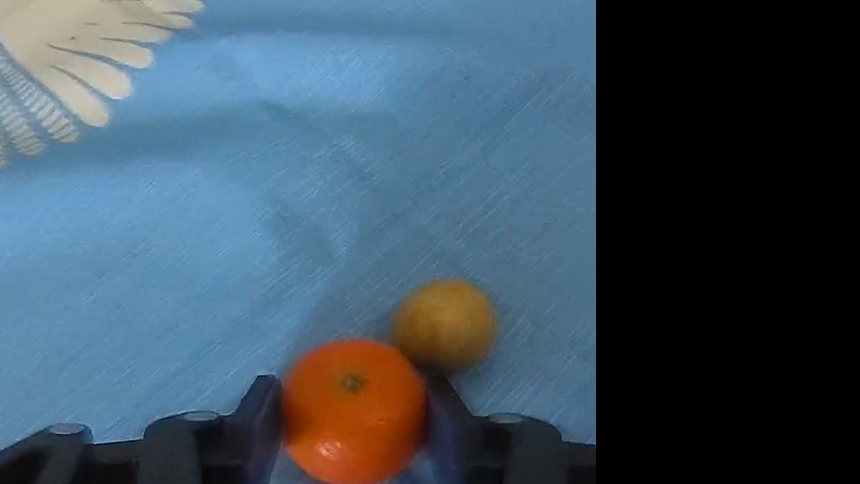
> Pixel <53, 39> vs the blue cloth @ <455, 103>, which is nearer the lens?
The blue cloth @ <455, 103> is closer to the camera.
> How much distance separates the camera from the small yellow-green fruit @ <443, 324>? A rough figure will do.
The depth is 15 cm.
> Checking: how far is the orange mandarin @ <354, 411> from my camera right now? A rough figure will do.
Close to 13 cm.
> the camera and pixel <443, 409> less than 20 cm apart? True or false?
true
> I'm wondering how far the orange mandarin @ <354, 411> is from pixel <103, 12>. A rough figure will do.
Roughly 21 cm.
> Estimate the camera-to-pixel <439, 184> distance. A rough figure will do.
The depth is 19 cm.
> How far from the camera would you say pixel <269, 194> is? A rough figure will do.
The camera is 19 cm from pixel <269, 194>.
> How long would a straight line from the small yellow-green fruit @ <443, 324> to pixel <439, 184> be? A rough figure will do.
I get 6 cm.
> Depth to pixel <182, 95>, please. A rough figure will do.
Around 22 cm.
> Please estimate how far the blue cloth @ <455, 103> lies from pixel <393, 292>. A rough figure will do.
8 cm or so.
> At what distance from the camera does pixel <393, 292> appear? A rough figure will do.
Maybe 17 cm.
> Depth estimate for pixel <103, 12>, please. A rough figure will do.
Pixel <103, 12> sits about 25 cm away.
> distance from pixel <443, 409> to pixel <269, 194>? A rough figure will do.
About 10 cm.
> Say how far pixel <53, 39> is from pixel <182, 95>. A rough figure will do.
~8 cm
